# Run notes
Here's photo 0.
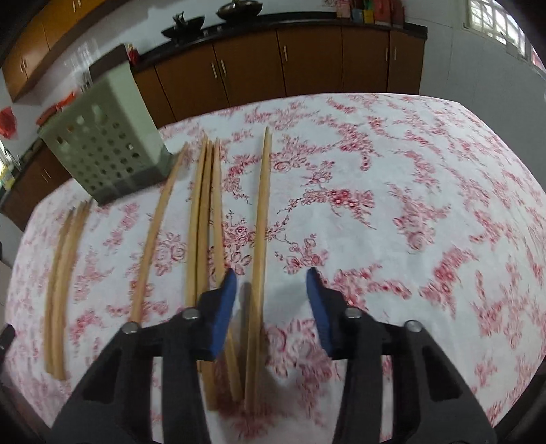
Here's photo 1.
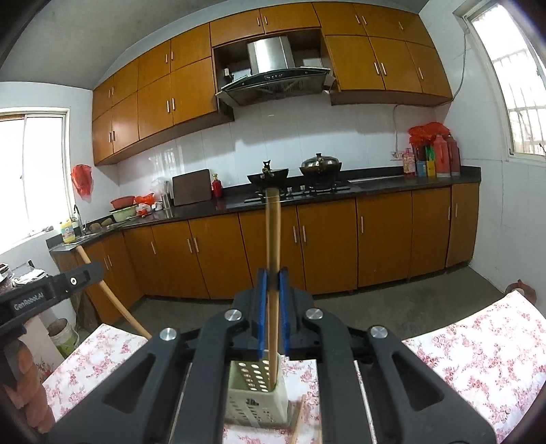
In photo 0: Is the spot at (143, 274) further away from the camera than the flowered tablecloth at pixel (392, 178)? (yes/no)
No
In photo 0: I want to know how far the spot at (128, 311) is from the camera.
It's roughly 132 millimeters from the lens.
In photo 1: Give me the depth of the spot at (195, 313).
Approximately 1486 millimeters.
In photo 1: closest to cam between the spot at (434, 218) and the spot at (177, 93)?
Should be the spot at (434, 218).
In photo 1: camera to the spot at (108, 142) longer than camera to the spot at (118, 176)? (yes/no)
No
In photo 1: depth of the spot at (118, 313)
Roughly 1315 millimeters from the viewpoint.
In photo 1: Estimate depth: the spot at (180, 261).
I'd estimate 1504 millimeters.
